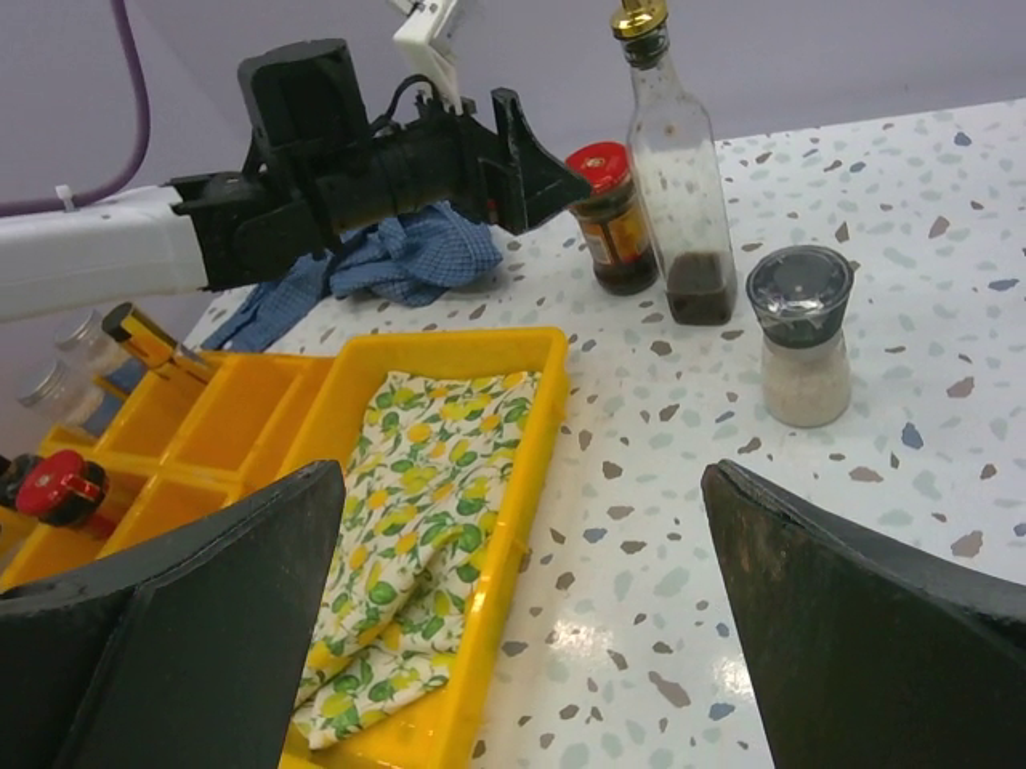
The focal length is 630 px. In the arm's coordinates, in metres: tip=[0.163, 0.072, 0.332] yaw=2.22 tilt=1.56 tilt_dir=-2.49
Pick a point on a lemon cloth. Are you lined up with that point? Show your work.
Lemon cloth: at (428, 471)
Where the gripper would land if lowered straight down: (727, 734)
Error right in the picture ≈ -0.208 m
Error up in the picture ≈ 0.213 m
Picture right, in the arm's axes = (cos(yaw), sin(yaw)) = (cos(2.22), sin(2.22)) = (-0.605, 0.797)
Picture up, in the arm's axes = (-sin(yaw), cos(yaw)) = (-0.797, -0.605)
Move = error right × picture right + error up × picture up = -0.208 × (-0.605, 0.797) + 0.213 × (-0.797, -0.605) = (-0.044, -0.295) m
New position = tip + move = (0.163, 0.072) + (-0.044, -0.295) = (0.119, -0.223) m
Distance to move = √((-0.044)² + (-0.295)²) = 0.298 m
Lined up (within 0.02 m)? 0.298 ≥ 0.02, so no
